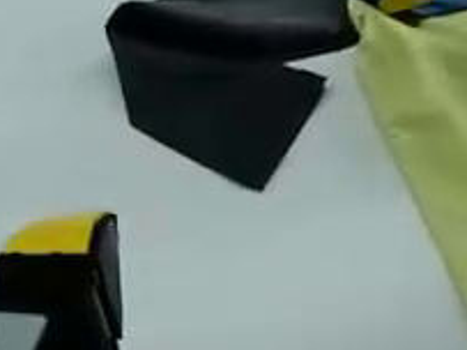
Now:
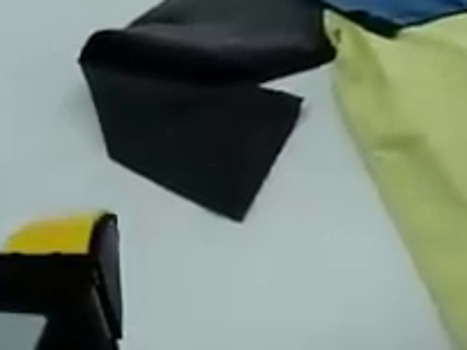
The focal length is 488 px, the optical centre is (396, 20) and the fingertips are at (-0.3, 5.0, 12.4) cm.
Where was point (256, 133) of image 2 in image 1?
[278, 109]
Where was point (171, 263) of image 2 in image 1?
[189, 231]
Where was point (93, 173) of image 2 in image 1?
[113, 139]
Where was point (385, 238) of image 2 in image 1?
[404, 214]
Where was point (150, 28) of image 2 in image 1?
[178, 3]
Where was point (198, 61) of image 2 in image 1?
[225, 36]
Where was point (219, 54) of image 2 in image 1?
[245, 31]
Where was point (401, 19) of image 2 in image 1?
[424, 9]
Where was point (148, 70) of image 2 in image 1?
[174, 43]
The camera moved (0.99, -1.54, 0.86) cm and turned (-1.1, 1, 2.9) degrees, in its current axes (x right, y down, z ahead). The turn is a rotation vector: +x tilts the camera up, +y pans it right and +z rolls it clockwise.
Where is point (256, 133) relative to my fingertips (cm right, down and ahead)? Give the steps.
Match in image 1: (278, 109)
Lens distortion: too large to triangulate
Depth by eye ≈ 26.4 cm
Right of the camera ≈ -8.0 cm
Down from the camera ≈ 6.5 cm
Offset = (right, down, depth) − fingertips = (-8.0, 6.5, 26.4) − (-0.3, 5.0, 12.4) = (-7.7, 1.5, 14.0) cm
Between the fingers? no
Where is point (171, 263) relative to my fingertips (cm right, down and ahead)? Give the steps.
Match in image 1: (189, 231)
Lens distortion: too large to triangulate
Depth by eye ≈ 19.3 cm
Right of the camera ≈ -10.7 cm
Down from the camera ≈ 11.6 cm
Offset = (right, down, depth) − fingertips = (-10.7, 11.6, 19.3) − (-0.3, 5.0, 12.4) = (-10.4, 6.6, 6.9) cm
Between the fingers? no
